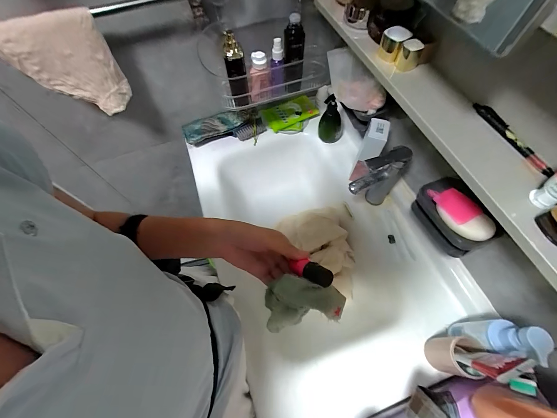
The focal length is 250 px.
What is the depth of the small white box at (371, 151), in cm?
60.0
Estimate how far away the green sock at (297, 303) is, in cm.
31.8
